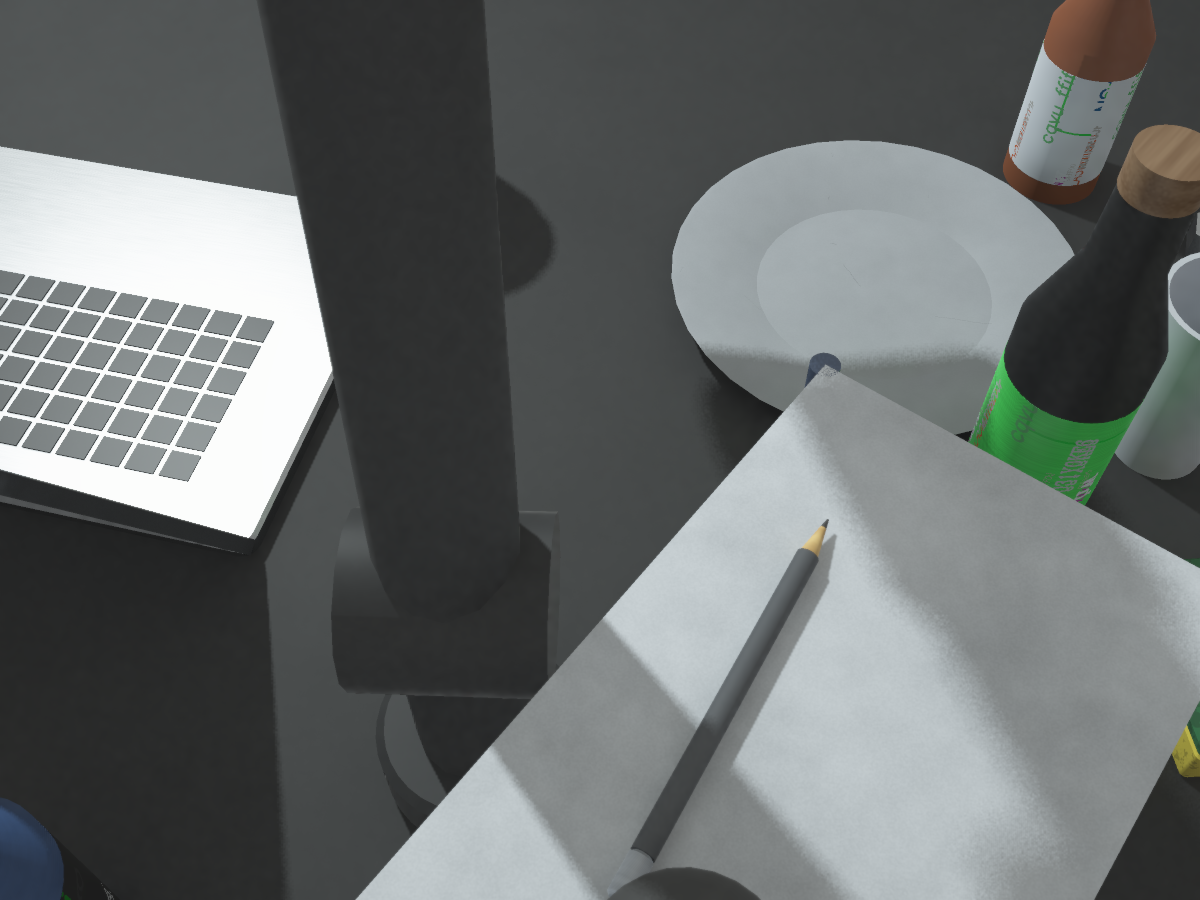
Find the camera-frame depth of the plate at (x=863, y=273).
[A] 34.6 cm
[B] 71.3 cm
B
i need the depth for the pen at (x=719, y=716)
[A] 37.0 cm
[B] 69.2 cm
A
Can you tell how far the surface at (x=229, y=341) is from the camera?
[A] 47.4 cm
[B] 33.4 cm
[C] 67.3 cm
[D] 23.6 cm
C
